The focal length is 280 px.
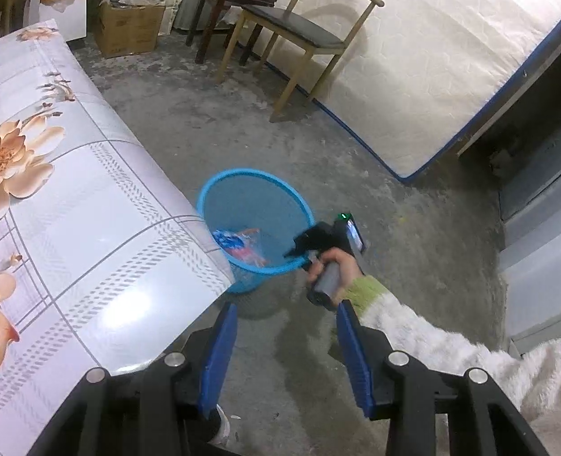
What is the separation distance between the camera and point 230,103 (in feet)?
3.653

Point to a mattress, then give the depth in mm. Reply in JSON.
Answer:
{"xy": [444, 59], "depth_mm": 932}

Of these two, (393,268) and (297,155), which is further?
(297,155)

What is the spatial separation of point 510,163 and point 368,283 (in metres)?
3.820

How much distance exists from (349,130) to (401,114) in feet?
1.009

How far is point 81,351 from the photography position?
0.345 ft

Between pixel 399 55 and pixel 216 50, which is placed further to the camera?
pixel 216 50

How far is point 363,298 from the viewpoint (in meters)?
0.333

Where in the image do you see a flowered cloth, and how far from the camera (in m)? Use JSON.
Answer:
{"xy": [63, 233], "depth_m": 0.132}

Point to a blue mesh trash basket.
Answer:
[258,199]

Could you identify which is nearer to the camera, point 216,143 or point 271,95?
point 216,143

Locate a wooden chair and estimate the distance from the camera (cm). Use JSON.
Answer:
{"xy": [300, 31], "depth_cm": 86.4}

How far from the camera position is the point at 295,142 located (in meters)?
1.132

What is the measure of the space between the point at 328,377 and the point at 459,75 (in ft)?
4.380

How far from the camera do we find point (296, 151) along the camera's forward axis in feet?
3.611

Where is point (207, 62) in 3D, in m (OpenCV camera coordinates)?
(-0.398, -0.891, 1.256)

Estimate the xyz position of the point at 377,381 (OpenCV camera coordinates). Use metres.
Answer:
(0.027, 0.042, 0.064)

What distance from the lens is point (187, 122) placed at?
0.943m

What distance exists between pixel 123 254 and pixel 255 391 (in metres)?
0.543

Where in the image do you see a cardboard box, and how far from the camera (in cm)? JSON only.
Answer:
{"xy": [129, 30], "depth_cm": 93.7}

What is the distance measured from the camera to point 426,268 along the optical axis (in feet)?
3.429

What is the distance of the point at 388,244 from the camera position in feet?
3.352
